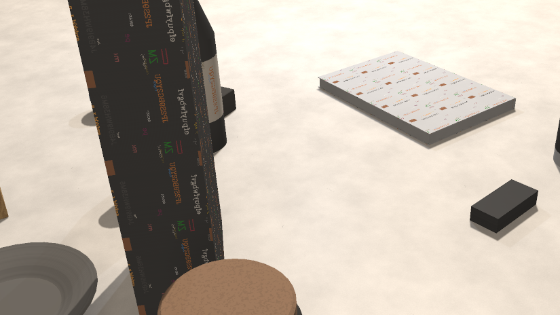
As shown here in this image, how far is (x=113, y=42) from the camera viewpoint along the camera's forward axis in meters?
0.356

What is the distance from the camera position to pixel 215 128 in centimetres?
77.2

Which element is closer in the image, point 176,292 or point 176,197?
point 176,292

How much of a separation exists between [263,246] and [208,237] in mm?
201

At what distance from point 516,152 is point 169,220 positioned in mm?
471

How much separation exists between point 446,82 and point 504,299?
1.319ft

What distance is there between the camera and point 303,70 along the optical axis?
3.221 ft

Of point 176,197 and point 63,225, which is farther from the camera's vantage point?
point 63,225

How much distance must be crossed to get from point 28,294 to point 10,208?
0.521 feet

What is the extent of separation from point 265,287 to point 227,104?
514 mm

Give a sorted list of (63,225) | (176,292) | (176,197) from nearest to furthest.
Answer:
1. (176,292)
2. (176,197)
3. (63,225)

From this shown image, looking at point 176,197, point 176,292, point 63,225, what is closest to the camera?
point 176,292

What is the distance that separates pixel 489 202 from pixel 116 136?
391mm

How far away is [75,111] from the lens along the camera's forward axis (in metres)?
0.907

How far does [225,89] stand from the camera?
0.868 meters

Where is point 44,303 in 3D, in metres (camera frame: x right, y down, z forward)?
(-0.202, 0.125, 0.566)

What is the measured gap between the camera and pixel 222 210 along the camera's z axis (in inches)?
26.72

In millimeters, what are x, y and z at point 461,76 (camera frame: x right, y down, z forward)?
(257, -115, 930)

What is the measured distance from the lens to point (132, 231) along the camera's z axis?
1.370 ft

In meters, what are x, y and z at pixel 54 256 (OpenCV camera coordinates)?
(-0.207, 0.091, 0.605)

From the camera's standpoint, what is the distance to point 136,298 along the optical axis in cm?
44.5

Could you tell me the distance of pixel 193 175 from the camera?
1.319 feet
